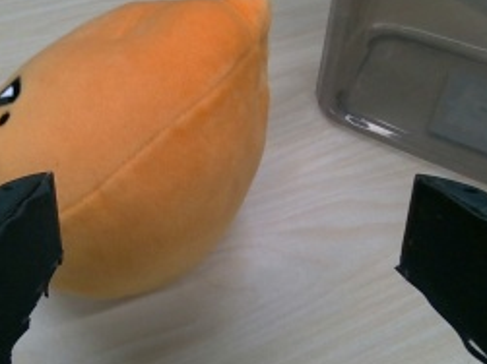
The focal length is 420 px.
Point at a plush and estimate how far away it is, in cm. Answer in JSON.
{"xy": [129, 111], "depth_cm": 13.3}
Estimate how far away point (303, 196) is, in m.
0.243
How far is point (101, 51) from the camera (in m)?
0.150
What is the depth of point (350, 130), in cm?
27.2
